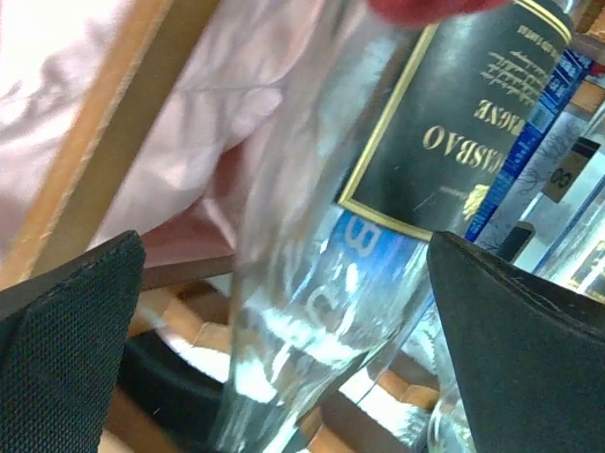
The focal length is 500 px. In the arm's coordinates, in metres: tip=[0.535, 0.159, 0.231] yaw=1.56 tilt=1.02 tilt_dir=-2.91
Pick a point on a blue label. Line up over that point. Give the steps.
Blue label: at (568, 83)
Spot straight below the gripper: (309, 242)
Gap right in the picture ≈ 0.095 m
Gap up in the picture ≈ 0.079 m
Picture right, in the arm's axes = (cos(yaw), sin(yaw)) = (cos(1.56), sin(1.56)) = (0.011, 1.000)
Picture up, in the arm's axes = (-sin(yaw), cos(yaw)) = (-1.000, 0.011)
Move = gap right · picture right + gap up · picture up = 0.095 · (0.011, 1.000) + 0.079 · (-1.000, 0.011) = (-0.078, 0.096) m
New position = tip + move = (0.535, 0.159) + (-0.078, 0.096) = (0.457, 0.255) m
Length of the move = √((-0.078)² + 0.096²) = 0.124 m
Lined up already (within 0.02 m)? 0.124 ≥ 0.02, so no
